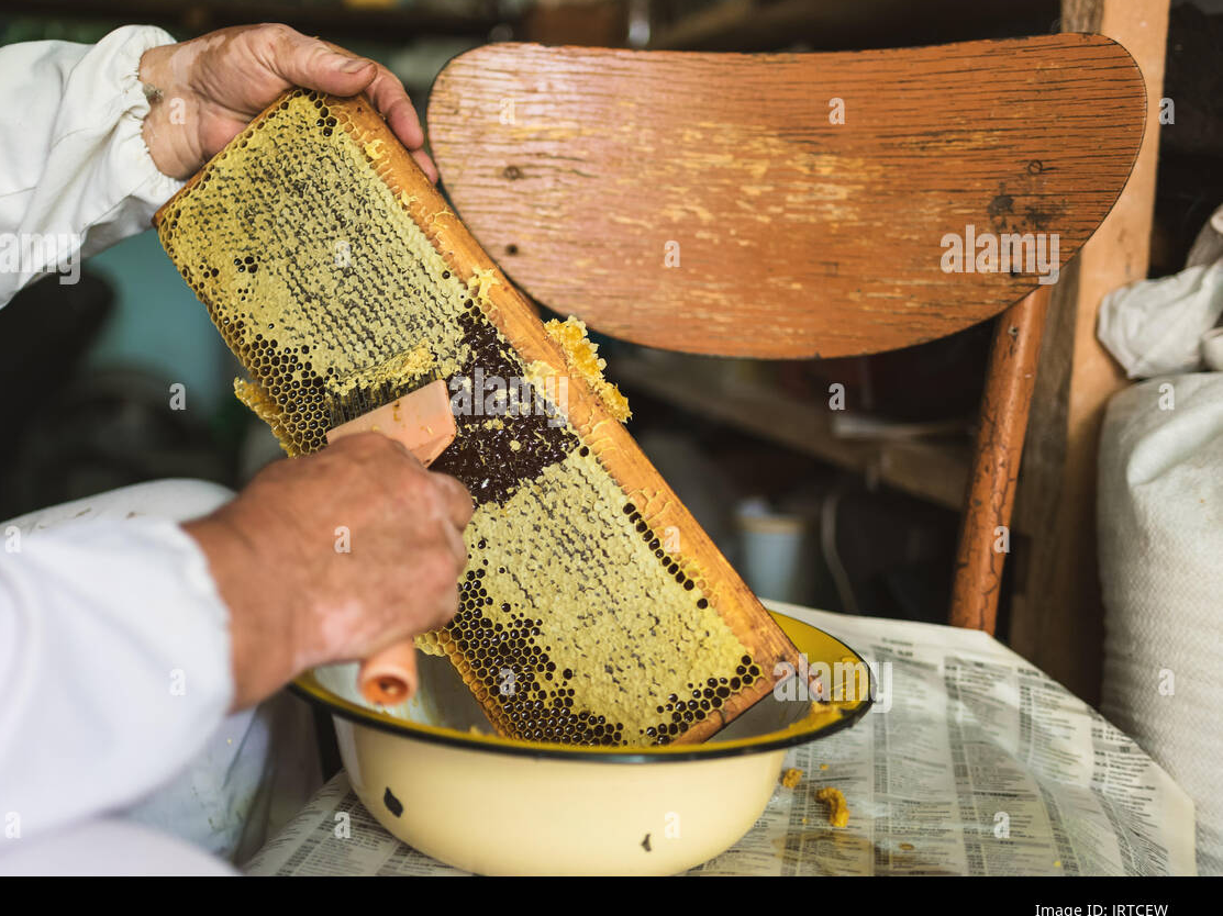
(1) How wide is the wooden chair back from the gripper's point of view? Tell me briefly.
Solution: Close to 42.8 centimetres.
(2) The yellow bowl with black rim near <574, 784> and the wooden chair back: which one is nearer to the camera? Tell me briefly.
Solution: Closer: the yellow bowl with black rim
